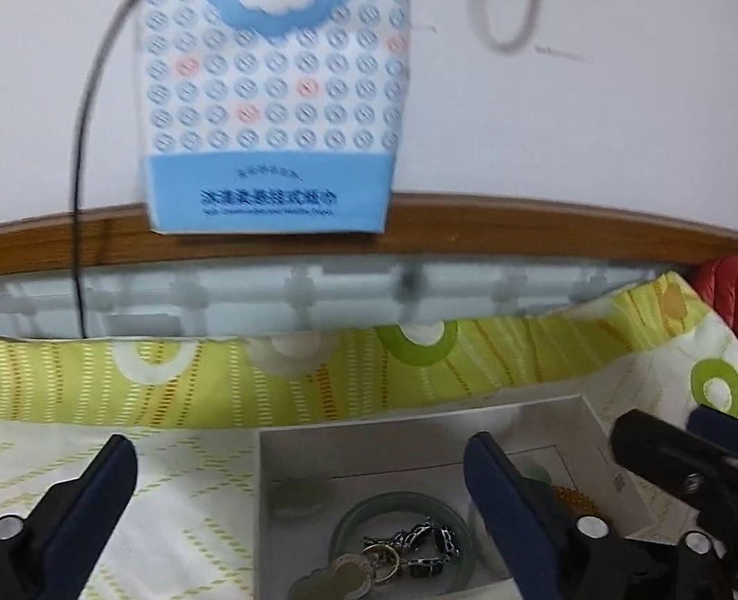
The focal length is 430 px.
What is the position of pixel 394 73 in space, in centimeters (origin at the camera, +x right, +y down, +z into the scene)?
(1.8, -12.4, 21.2)

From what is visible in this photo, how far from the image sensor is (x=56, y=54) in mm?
223

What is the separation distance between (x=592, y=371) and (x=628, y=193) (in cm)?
18.3

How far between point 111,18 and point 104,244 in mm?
178

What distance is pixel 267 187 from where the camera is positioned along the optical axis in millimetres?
233

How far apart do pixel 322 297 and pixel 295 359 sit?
9.8 cm

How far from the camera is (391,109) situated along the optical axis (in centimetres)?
22.2

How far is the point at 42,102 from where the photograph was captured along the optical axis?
0.239 m

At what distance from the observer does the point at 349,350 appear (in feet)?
0.955

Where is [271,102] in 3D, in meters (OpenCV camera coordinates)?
(-0.049, -0.107, 0.207)

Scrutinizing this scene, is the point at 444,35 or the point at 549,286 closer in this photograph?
the point at 444,35

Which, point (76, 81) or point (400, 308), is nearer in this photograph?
point (76, 81)

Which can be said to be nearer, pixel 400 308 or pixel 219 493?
pixel 219 493

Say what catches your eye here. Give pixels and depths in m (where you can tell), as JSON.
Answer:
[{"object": "pale green bangle", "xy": [356, 516]}, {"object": "wooden rail", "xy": [22, 244], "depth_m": 0.259}, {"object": "white open box", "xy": [294, 453], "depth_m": 0.203}, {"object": "green-and-silver pendant", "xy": [332, 585], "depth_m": 0.163}, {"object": "dark metal chain bracelet", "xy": [422, 547]}, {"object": "blue-and-white tissue pack", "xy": [273, 56], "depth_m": 0.194}]

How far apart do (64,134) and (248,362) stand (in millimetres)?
237

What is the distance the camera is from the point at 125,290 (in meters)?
0.337

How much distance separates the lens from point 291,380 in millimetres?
273

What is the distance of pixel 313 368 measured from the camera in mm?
280
